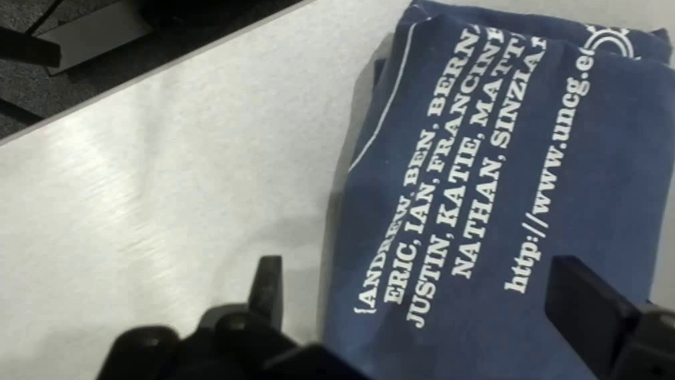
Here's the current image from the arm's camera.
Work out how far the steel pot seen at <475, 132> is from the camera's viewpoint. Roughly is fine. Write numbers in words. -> No steel pot in view.
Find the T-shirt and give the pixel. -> <617, 141>
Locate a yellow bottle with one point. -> Can't see any yellow bottle.
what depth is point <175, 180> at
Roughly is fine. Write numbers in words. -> Two hundred sixty-one millimetres.
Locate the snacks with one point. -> Not visible.
